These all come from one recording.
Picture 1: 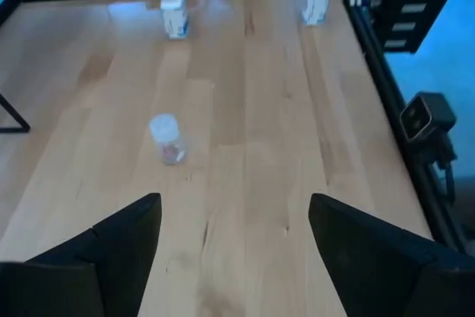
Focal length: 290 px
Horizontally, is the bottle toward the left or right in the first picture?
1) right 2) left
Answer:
2
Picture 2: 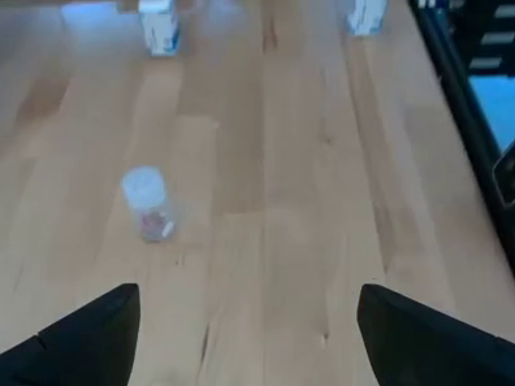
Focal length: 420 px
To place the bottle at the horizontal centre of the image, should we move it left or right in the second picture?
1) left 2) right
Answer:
2
